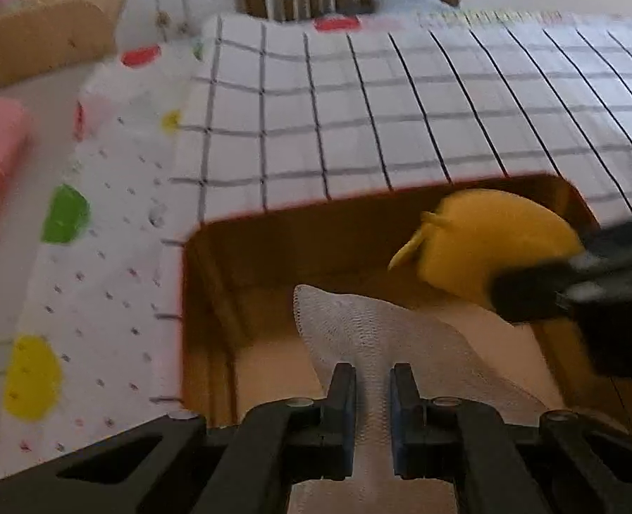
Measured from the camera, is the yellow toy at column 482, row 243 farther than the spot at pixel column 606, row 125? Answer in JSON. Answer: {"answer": false}
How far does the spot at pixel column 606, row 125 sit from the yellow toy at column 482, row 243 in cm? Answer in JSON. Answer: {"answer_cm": 26.0}
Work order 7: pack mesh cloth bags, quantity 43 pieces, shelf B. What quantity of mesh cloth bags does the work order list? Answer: 43 pieces
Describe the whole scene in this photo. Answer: A black gripper reaches over an open box with a golden-brown inside, where a piece of pale mesh-like fabric lies. A yellow object is held by another dark gripper at the right. The box sits on a white cloth with a dark grid pattern, next to material with colorful spots.
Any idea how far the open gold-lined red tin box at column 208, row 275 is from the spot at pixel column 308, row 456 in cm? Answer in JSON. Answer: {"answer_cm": 15.3}
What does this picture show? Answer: It shows a close-up view of black gripper fingers over an open box holding pale fabric, with a yellow object above the box at the right.
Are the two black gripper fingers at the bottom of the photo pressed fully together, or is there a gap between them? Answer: There is a gap between the fingers, so the gripper isn't fully closed.
